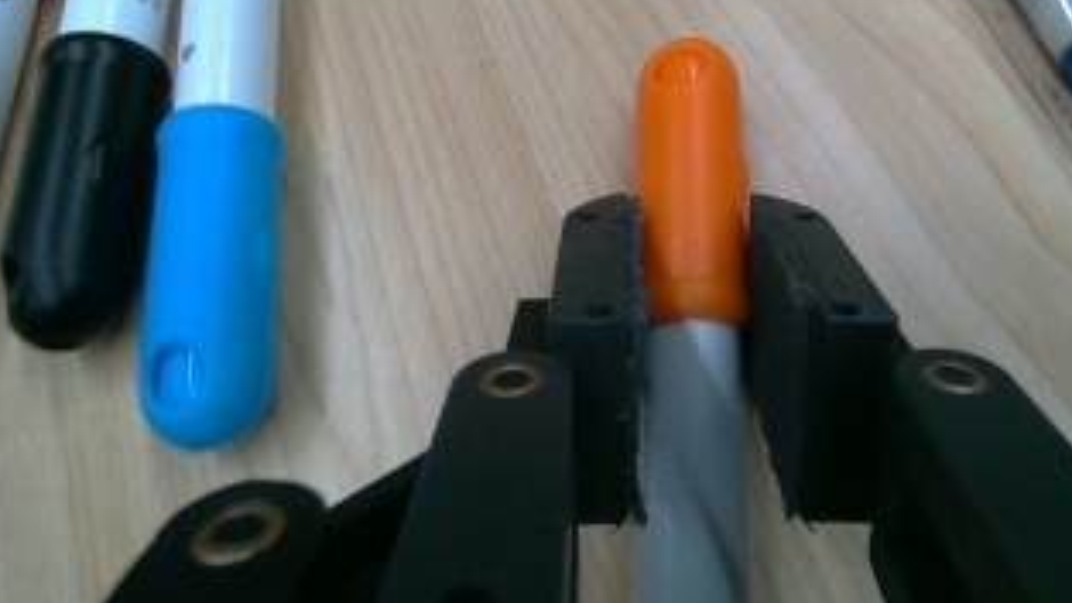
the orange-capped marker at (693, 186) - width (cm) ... 1.5
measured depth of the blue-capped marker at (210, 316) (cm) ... 9.8
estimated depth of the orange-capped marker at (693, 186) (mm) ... 95
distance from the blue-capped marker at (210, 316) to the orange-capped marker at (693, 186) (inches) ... 2.6
